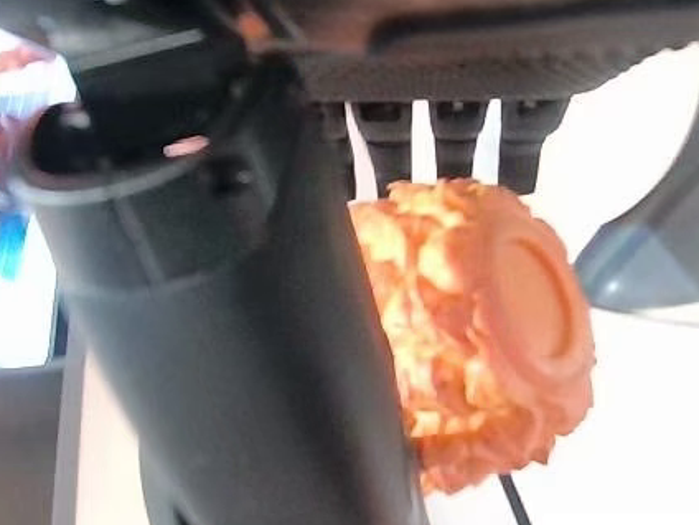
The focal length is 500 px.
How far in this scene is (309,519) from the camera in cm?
7.4

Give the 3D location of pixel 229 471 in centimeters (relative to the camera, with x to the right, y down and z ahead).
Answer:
(-1.5, 2.7, 6.8)

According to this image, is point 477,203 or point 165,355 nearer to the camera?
point 165,355

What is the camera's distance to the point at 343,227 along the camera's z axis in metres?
0.07

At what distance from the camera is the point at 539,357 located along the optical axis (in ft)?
0.36

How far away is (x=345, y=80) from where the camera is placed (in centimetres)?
6.4

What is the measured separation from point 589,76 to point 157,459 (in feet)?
0.26

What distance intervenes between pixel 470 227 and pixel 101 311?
0.07 metres

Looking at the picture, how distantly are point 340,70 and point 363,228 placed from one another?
2.36 inches

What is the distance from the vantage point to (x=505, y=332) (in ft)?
0.35

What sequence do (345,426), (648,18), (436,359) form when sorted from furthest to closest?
(436,359), (345,426), (648,18)

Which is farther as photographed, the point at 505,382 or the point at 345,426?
the point at 505,382

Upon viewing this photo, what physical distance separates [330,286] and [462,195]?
0.06 m

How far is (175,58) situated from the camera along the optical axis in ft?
0.17

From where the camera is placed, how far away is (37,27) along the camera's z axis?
5.2 centimetres

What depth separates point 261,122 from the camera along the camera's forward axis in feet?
0.17

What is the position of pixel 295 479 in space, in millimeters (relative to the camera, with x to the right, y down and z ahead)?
(-7, 29, 70)

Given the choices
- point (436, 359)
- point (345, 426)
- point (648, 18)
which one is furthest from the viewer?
point (436, 359)

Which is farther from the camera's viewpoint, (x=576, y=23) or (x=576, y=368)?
(x=576, y=368)

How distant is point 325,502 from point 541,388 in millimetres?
60

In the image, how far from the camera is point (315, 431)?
66 millimetres

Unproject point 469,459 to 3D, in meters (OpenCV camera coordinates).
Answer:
(0.025, 0.041, 0.105)
